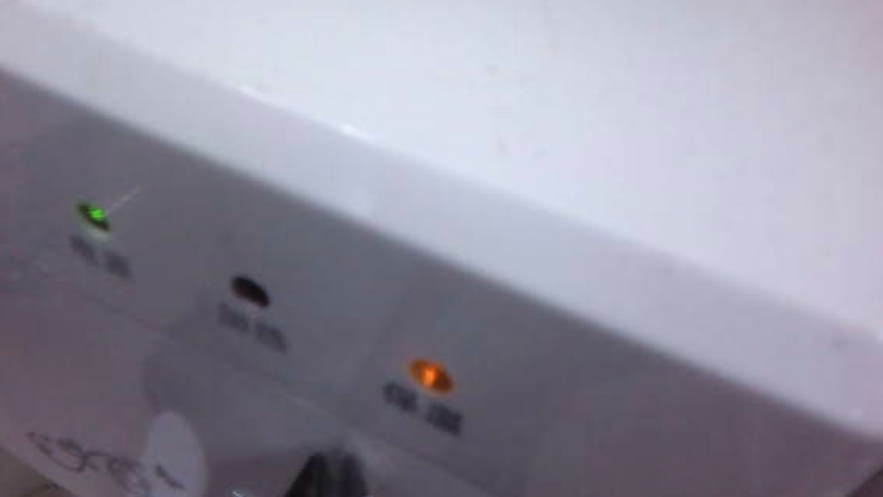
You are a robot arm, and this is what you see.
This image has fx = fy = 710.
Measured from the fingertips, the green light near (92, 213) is 4.5 cm away.
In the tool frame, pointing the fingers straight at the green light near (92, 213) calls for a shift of 3.1 cm to the left and 3.0 cm up.
